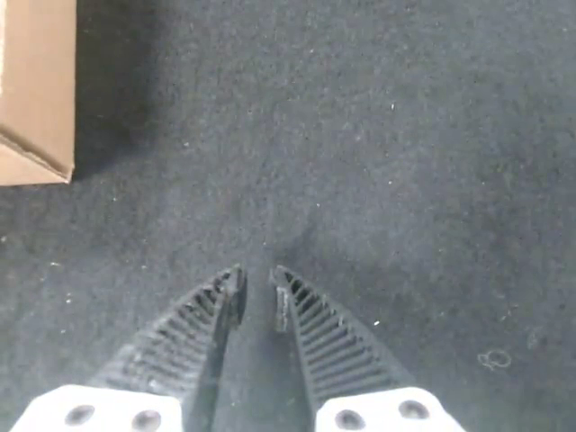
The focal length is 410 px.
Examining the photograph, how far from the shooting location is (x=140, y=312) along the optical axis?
0.138 metres

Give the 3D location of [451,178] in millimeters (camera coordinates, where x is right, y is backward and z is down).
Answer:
(63, -153, -12)

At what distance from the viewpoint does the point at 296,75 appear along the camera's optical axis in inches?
6.09

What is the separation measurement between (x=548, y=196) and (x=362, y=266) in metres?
0.076

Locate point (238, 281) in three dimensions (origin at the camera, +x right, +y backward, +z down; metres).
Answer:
(-0.012, -0.115, 0.020)

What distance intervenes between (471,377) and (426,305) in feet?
0.089

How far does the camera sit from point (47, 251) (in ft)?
0.459

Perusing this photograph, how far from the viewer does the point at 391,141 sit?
153 mm

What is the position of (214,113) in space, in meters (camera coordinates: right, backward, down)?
(-0.025, -0.151, -0.036)

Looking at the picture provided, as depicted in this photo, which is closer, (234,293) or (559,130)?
(234,293)

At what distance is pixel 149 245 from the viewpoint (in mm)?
142

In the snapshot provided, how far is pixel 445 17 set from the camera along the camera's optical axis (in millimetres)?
162

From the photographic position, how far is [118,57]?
0.500 ft

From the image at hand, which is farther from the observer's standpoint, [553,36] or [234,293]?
[553,36]

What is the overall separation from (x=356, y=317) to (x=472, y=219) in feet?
0.185

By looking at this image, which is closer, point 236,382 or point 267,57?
point 236,382

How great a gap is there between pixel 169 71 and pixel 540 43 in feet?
0.478

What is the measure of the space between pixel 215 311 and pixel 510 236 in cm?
11.3

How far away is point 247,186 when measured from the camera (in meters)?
0.147

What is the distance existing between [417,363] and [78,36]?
0.169 m

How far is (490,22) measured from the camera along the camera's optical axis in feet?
0.533
